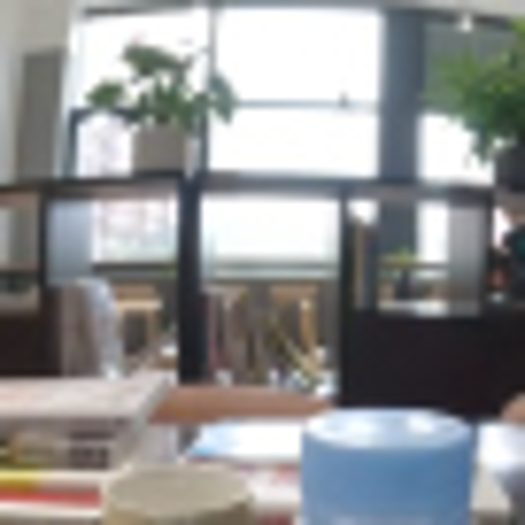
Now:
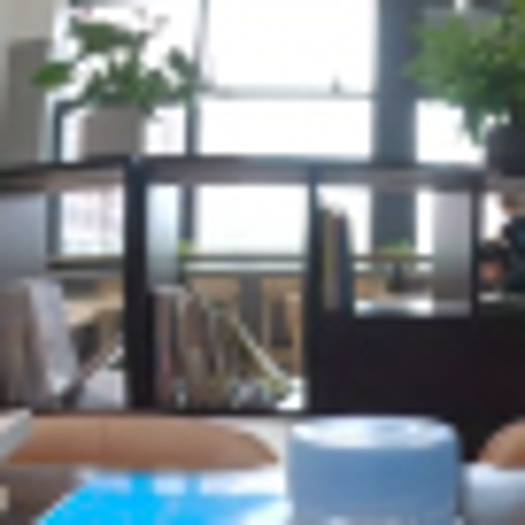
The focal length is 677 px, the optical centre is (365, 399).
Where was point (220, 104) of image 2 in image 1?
[230, 114]
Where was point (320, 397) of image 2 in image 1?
[350, 388]
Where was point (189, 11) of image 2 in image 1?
[202, 24]
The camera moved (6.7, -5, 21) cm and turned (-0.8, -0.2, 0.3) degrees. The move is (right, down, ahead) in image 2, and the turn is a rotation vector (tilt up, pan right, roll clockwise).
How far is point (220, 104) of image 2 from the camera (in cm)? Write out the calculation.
Match in image 1: (230, 114)
Lens distortion: too large to triangulate
Estimated depth ≈ 558.2 cm
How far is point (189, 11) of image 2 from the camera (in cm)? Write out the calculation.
Match in image 1: (202, 24)
Lens distortion: too large to triangulate
Estimated depth ≈ 531.6 cm
